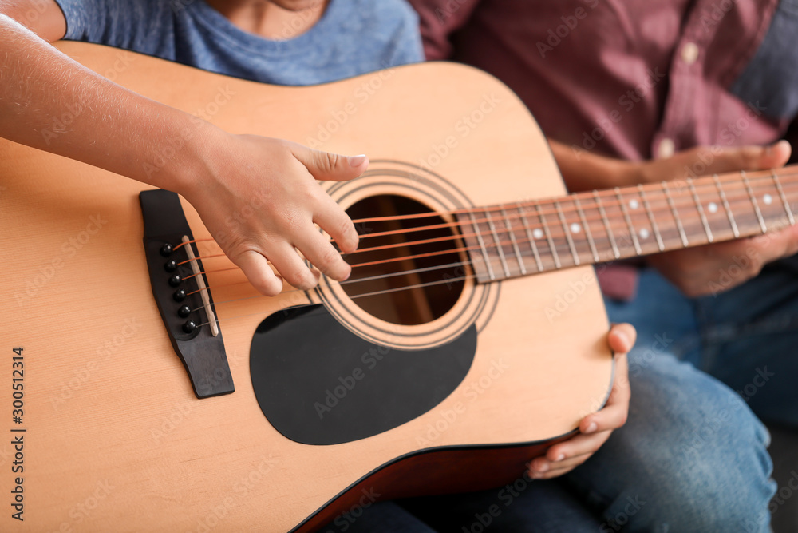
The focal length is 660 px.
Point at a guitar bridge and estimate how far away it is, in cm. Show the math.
Location: (183, 293)
Endpoints: (152, 191), (214, 395)
Apparent size = √((214 - 152)² + (395 - 191)²) = 213 px
True size ≈ 13.7 cm
Depth = focal length × true size / apparent size = 660 × 13.7 / 213 = 42.5 cm
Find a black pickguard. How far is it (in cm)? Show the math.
Location: (345, 377)
Endpoints: (251, 374), (460, 382)
Apparent size = √((460 - 251)² + (382 - 374)²) = 209 px
True size ≈ 14.0 cm
Depth = focal length × true size / apparent size = 660 × 14.0 / 209 = 44.2 cm
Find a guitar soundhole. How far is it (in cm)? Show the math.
Location: (404, 262)
Endpoints: (377, 196), (429, 321)
Apparent size = √((429 - 377)² + (321 - 196)²) = 135 px
True size ≈ 11.2 cm
Depth = focal length × true size / apparent size = 660 × 11.2 / 135 = 54.8 cm
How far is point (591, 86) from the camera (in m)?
0.712
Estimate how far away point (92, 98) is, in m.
0.394
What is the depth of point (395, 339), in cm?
45.8
